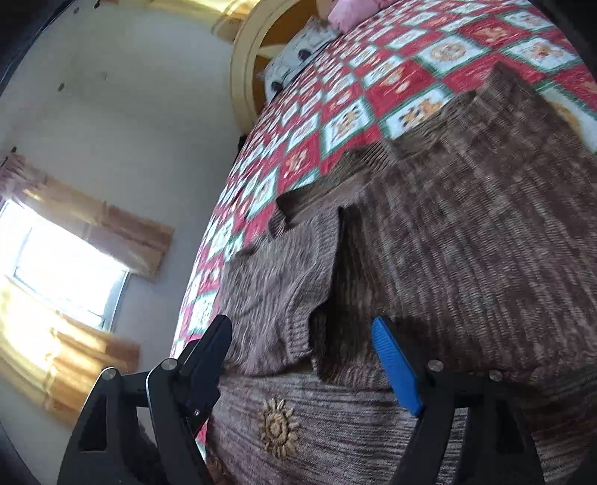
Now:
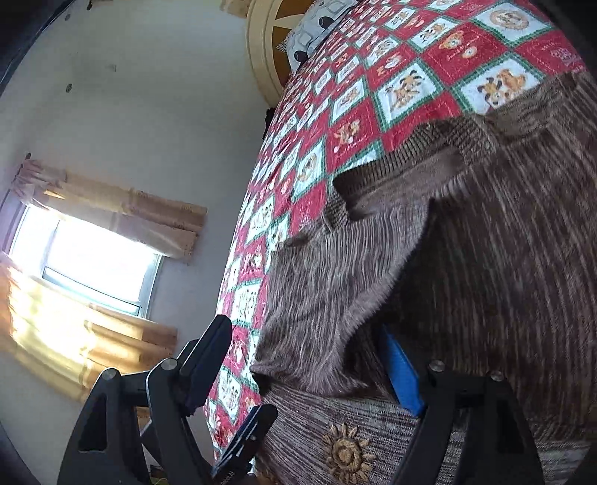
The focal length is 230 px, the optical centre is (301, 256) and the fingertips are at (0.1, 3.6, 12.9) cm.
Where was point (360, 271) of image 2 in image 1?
[287, 267]
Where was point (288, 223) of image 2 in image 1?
[242, 239]
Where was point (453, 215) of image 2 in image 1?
[356, 218]
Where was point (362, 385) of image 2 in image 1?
[289, 363]
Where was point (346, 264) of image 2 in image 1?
[278, 264]
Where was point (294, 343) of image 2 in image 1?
[238, 335]
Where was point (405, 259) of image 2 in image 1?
[320, 256]
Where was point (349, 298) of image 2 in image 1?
[279, 291]
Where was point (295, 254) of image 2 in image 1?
[243, 263]
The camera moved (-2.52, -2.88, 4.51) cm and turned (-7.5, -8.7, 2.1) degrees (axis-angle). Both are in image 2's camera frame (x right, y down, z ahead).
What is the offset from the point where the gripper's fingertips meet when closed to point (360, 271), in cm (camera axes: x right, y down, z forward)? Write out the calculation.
Same point in image 1: (287, 267)
Lens distortion: small
With the camera's turn undone = (287, 267) rotated by (7.5, 8.7, -2.1) degrees = (322, 237)
Parallax in x = 322 - 360 = -38 px
Pixels from centre = 322 - 301 = 21 px
Depth = (focal length × move right - pixels from centre × move ahead) / parallax = (230 × (-2.52) - 21 × 4.51) / (-38) = (-579.6 - 94.71) / (-38) = -674.31 / (-38) = 17.7 cm
Right of the camera = (x - centre x) × depth / focal length = (360 - 301) × 17.7 / 230 = 4.5 cm
Down from the camera = (y - centre y) × depth / focal length = (271 - 256) × 17.7 / 230 = 1.2 cm
From the fingertips = (right, down, depth) - fingertips = (4.5, 1.2, 17.7) - (0.1, 3.6, 12.9) = (4.4, -2.4, 4.8) cm
Is that point where the fingertips would close? no
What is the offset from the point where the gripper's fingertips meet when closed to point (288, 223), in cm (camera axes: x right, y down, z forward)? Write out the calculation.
Same point in image 1: (242, 239)
Lens distortion: too large to triangulate
Depth by eye ≈ 36.0 cm
Right of the camera = (x - centre x) × depth / focal length = (288 - 301) × 36.0 / 230 = -2.0 cm
Down from the camera = (y - centre y) × depth / focal length = (223 - 256) × 36.0 / 230 = -5.2 cm
From the fingertips = (right, down, depth) - fingertips = (-2.0, -5.2, 36.0) - (0.1, 3.6, 12.9) = (-2.1, -8.8, 23.1) cm
Is that point where the fingertips would close? no
